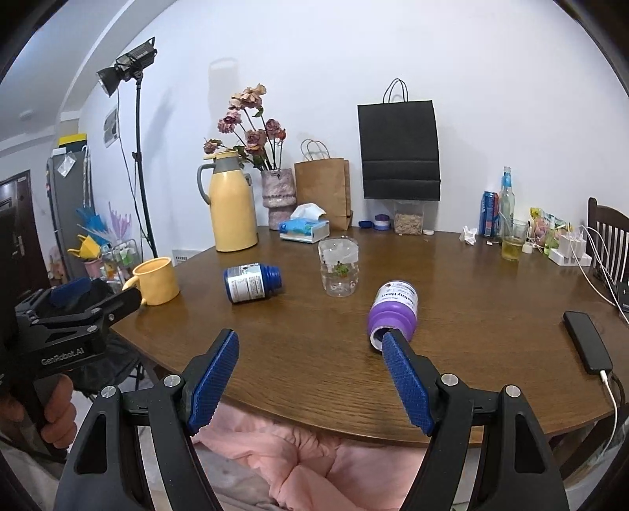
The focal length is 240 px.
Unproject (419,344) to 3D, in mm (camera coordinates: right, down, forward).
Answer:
(144, 103, 285)

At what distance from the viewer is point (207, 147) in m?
0.829

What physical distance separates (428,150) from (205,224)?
1.128 metres

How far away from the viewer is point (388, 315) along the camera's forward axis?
263 millimetres

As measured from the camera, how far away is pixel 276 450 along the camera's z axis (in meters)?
0.232

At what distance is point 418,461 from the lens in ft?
0.568

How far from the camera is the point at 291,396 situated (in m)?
0.232

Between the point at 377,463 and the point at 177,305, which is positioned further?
the point at 177,305

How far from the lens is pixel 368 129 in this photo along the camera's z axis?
0.669 m

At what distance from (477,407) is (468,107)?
0.945m

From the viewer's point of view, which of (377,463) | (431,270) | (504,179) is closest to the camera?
(377,463)

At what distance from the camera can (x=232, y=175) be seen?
2.185 feet

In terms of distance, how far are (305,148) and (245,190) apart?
34.4 centimetres

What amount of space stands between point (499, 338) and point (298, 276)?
1.324 feet

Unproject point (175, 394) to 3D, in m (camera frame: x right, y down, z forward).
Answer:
(-0.048, 0.045, 0.066)

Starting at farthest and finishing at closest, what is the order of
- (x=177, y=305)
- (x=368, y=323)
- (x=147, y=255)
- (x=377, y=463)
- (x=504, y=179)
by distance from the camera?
(x=147, y=255)
(x=504, y=179)
(x=177, y=305)
(x=368, y=323)
(x=377, y=463)

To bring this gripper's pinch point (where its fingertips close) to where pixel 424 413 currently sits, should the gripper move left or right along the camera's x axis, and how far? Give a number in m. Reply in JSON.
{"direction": "right", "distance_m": 0.037}

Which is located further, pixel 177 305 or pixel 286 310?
pixel 177 305

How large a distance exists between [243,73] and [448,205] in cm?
105.2

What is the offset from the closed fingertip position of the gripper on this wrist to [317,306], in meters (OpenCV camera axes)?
(0.009, 0.029, 0.273)

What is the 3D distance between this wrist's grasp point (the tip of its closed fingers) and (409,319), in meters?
0.175

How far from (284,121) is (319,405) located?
0.983 metres

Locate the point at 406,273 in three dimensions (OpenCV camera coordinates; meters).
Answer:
(0.204, 0.015, 0.489)

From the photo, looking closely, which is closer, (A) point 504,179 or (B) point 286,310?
(B) point 286,310

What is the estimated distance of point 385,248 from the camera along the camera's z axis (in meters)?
0.654

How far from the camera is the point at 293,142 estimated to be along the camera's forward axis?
88.3 cm

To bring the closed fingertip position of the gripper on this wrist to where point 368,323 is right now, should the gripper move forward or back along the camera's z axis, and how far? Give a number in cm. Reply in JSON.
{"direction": "forward", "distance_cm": 15.4}
